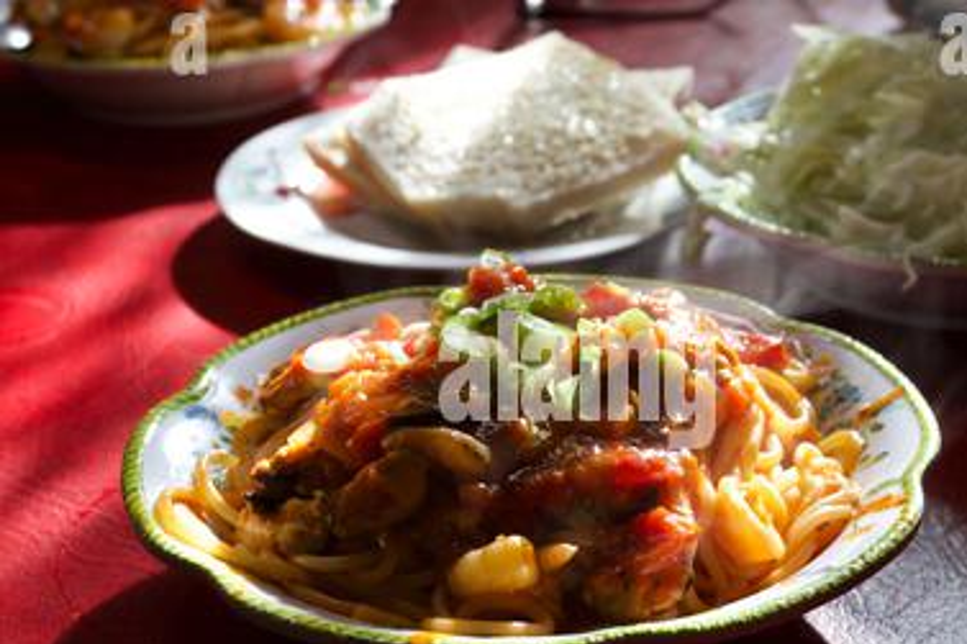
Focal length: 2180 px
Which is the more faraway one, the plate of seafood pasta near (532, 468) or the plate of bread slices near (473, 162)?
Seen from the camera, of the plate of seafood pasta near (532, 468) and the plate of bread slices near (473, 162) the further one is the plate of bread slices.
Depth estimate for the spot at (298, 401), please.
From where the picture was taken, the spot at (298, 401) is about 25.7 in away.
Of the spot at (316, 278) and the spot at (716, 452), which sits deeper in the scene?
Given the spot at (316, 278) and the spot at (716, 452), the farther one from the lens is the spot at (316, 278).
